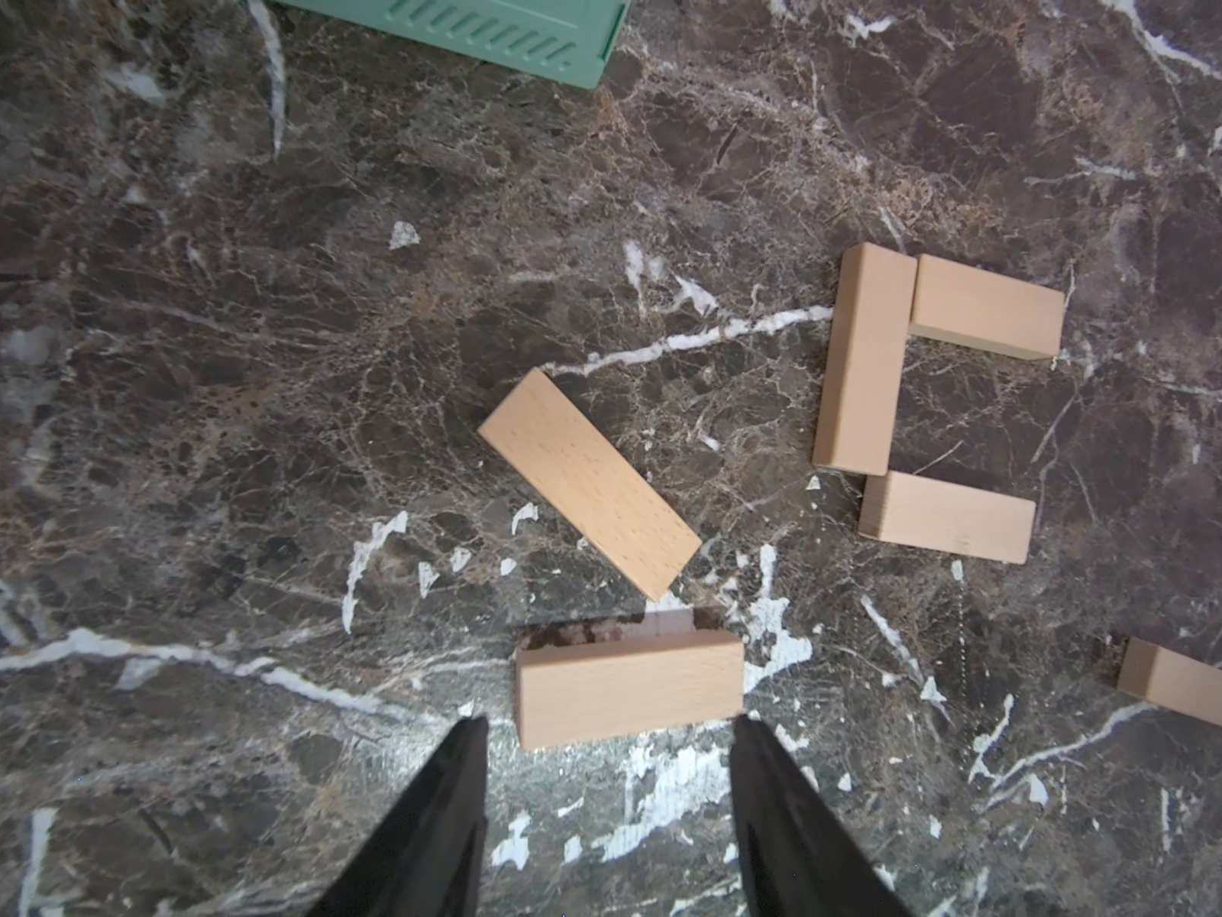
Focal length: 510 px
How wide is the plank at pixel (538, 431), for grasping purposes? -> ~1.1 in
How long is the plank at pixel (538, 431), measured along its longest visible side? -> ~3.5 in
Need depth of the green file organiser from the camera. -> ~6.7 in
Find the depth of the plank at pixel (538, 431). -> ~7.1 in
